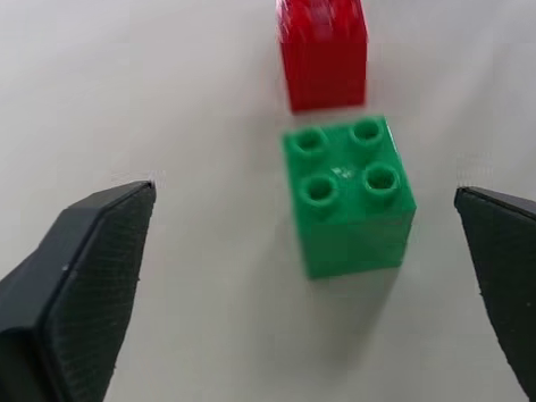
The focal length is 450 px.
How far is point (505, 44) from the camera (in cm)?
19.3
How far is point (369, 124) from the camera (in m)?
0.131
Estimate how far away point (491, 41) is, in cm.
19.6
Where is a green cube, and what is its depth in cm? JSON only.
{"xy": [354, 204], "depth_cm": 12.2}
